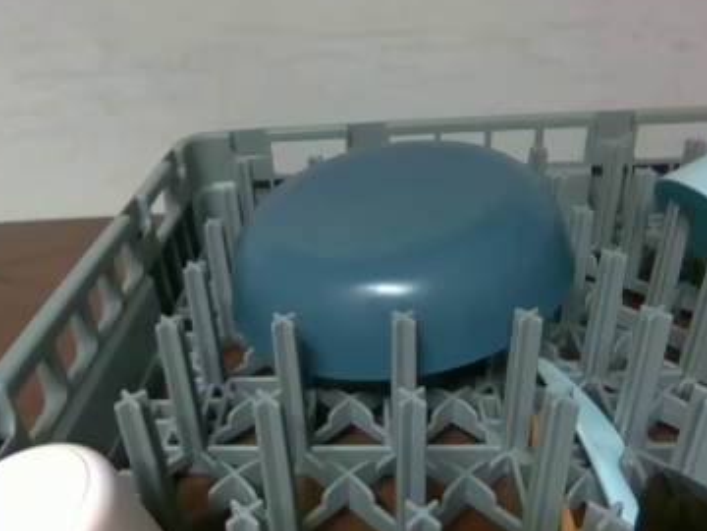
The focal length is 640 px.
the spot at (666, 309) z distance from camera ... 0.387 metres
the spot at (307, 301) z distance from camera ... 0.305 metres
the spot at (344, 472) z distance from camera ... 0.288 metres
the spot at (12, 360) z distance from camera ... 0.246 metres
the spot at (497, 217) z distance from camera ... 0.321 metres
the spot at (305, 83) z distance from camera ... 0.569 metres
